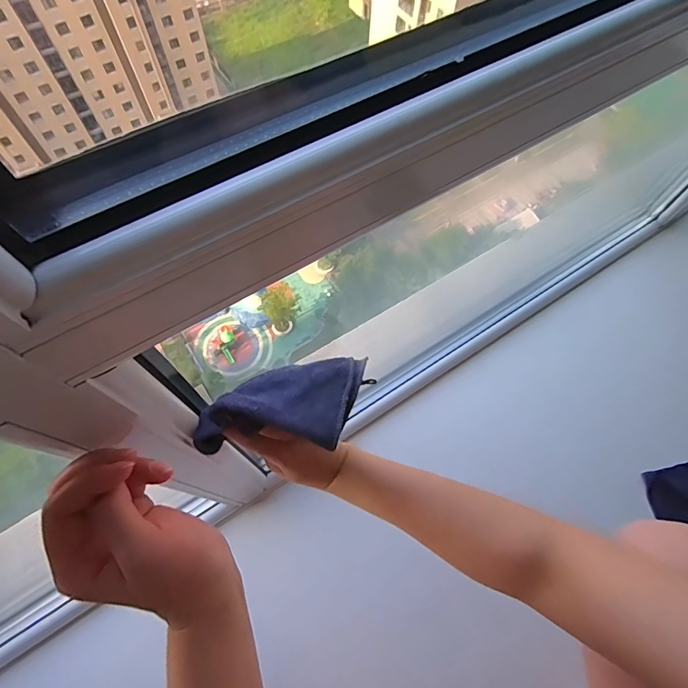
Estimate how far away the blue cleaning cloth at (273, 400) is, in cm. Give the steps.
Edge pixels: (194, 446), (367, 358)
Actual size ≈ 16.2 cm
Apparent size = √((367 - 194)² + (446 - 358)²) = 194 px
Focal length ≈ 420 px
Depth = focal length · actual size / apparent size = 420 · 16.2 / 194 = 35.1 cm
